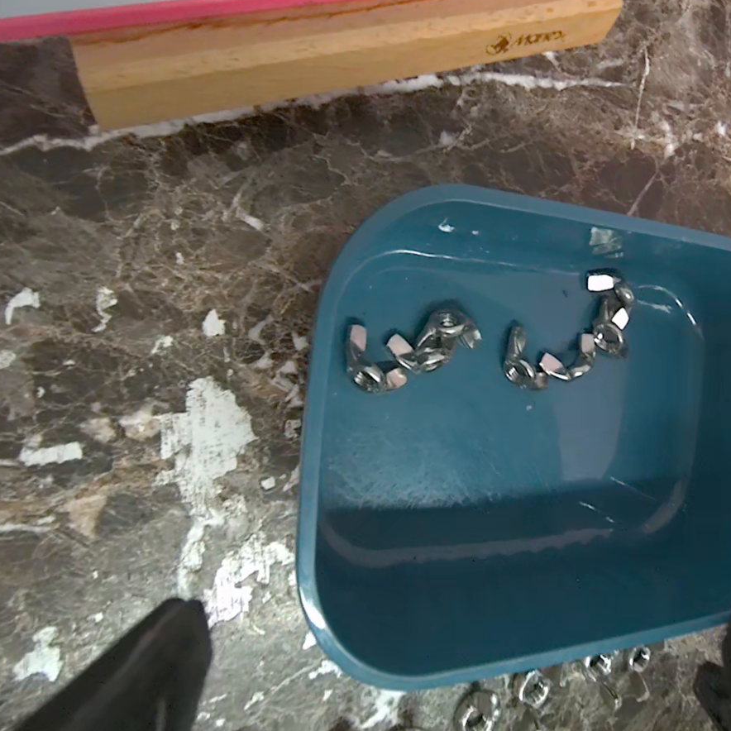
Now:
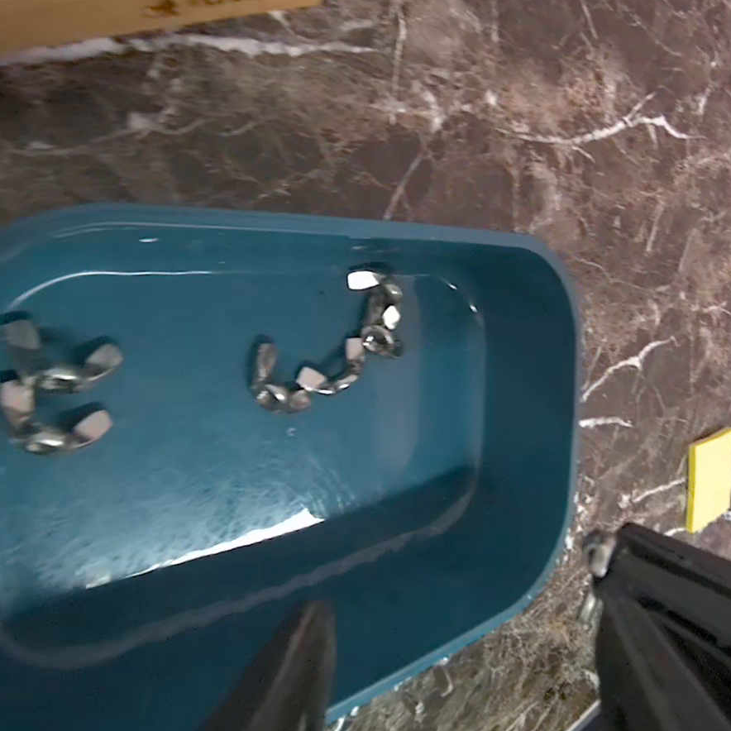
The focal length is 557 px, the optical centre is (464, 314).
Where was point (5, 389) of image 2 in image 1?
[353, 330]
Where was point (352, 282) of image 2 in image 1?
[591, 284]
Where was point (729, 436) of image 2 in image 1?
out of view
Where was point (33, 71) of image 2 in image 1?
[385, 99]
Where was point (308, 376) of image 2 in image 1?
[548, 361]
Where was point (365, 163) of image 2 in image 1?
[606, 181]
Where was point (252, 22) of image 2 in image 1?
[531, 62]
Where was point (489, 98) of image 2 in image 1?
[719, 129]
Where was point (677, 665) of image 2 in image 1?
on the gripper
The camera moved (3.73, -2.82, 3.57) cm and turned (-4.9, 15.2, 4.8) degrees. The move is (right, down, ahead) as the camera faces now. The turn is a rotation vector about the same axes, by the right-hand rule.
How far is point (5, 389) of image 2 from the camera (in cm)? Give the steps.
Match in image 1: (353, 330)
Lens distortion: small
Without the rotation = (353, 330) rotated by (4.9, -15.2, -4.8) degrees = (187, 298)
Disparity in x = 187 - 5 = 182 px
Pixels from centre = 187 - 464 = -277 px
Depth = (focal length · move right - pixels from centre · move ahead) / disparity = (557 · 3.73 - (-277) · 3.57) / 182 = (2077.61 - (-988.89)) / 182 = 3066.5 / 182 = 16.8 cm
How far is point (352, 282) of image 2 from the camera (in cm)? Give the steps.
Match in image 1: (591, 284)
Lens distortion: small
Without the rotation = (591, 284) rotated by (4.9, -15.2, -4.8) degrees = (437, 233)
Disparity in x = 437 - 352 = 85 px
Pixels from centre = 437 - 464 = -27 px
Depth = (focal length · move right - pixels from centre · move ahead) / disparity = (557 · 3.73 - (-27) · 3.57) / 85 = (2077.61 - (-96.39)) / 85 = 2174 / 85 = 25.6 cm
